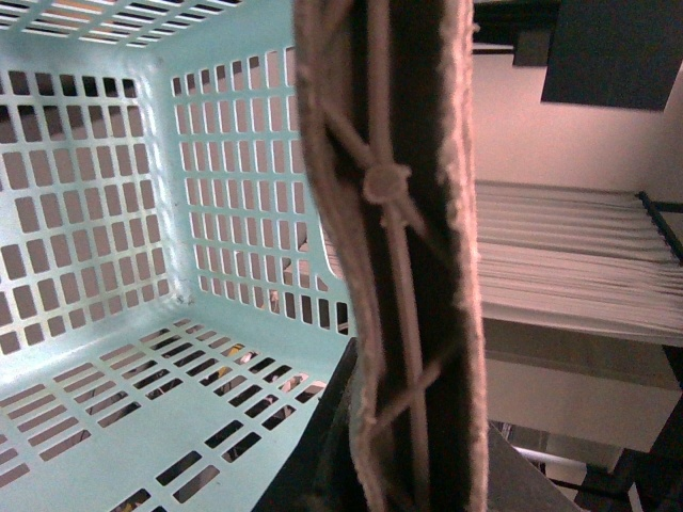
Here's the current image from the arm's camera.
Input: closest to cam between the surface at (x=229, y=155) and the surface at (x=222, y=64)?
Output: The surface at (x=222, y=64).
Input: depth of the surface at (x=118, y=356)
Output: About 12.4 inches.
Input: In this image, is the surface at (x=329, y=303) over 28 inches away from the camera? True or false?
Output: False.
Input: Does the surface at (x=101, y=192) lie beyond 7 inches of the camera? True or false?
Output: True.
